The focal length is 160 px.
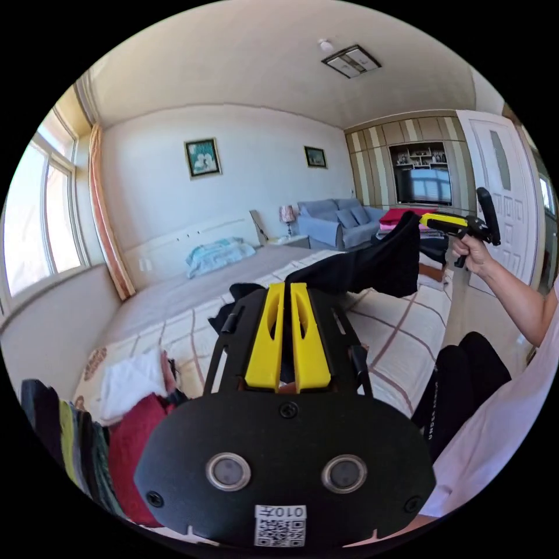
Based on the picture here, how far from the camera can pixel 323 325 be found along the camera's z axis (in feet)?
0.28

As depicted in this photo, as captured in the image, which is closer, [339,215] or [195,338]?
[195,338]

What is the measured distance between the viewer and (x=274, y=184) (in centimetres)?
238.8

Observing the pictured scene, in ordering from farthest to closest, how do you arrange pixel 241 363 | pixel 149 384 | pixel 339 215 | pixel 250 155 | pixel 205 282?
pixel 339 215 → pixel 250 155 → pixel 205 282 → pixel 149 384 → pixel 241 363

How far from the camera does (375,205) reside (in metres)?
3.35

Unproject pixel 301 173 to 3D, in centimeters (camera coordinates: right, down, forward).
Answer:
(37.6, -205.3, 259.9)

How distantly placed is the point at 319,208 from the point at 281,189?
0.74 m

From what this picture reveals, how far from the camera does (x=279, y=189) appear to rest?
2459 mm

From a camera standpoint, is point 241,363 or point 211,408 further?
point 241,363

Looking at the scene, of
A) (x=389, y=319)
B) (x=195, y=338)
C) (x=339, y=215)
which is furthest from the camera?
(x=339, y=215)

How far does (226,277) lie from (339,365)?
134.0cm

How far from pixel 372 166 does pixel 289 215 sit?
264.9cm

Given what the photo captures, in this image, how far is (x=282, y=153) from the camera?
2.30 meters

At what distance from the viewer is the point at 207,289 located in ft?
3.78

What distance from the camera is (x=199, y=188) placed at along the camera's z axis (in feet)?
6.04

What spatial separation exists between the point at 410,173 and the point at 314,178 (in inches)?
91.94

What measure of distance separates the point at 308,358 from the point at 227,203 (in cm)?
248.5

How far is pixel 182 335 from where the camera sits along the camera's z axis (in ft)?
2.17

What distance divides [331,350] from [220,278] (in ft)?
4.49

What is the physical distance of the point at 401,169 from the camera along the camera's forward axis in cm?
255.4

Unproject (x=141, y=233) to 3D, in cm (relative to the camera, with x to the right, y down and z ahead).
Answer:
(-179.8, -65.9, 157.2)

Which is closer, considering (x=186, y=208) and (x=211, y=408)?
(x=211, y=408)

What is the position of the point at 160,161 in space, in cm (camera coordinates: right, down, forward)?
(-162.1, -165.3, 143.2)
